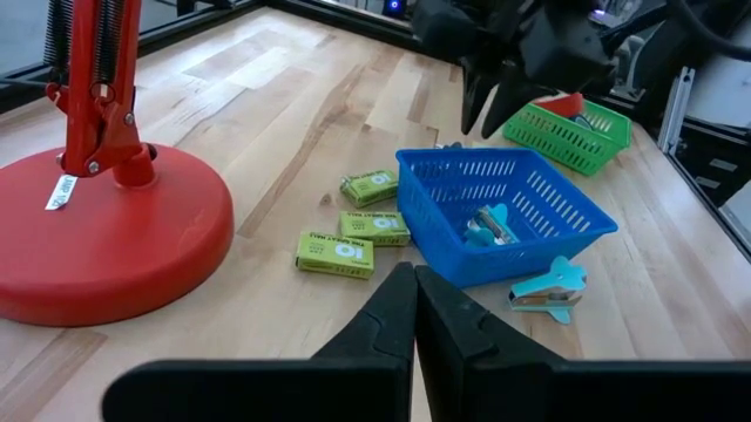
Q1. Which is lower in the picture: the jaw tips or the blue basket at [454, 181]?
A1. The jaw tips.

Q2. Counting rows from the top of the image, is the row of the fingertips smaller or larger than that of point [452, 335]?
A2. Smaller.

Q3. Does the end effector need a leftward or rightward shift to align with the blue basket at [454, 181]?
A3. right

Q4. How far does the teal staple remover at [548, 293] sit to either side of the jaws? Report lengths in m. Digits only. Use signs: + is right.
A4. +0.130

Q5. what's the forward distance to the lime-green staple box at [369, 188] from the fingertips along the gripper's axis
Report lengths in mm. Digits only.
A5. 255

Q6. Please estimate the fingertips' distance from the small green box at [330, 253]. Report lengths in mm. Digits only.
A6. 196

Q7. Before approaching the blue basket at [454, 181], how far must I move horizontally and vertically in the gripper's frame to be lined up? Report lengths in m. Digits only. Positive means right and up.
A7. +0.062, -0.038

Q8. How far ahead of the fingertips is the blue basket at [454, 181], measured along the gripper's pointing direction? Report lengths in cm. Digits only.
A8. 26.1

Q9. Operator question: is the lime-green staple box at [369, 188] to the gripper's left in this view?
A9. Yep.

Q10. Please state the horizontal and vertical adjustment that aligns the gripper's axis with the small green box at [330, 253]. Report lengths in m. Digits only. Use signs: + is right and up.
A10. -0.049, -0.074

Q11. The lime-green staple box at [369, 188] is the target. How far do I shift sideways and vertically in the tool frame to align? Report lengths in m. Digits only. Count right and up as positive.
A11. -0.020, -0.044

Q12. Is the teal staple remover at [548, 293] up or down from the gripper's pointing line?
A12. down

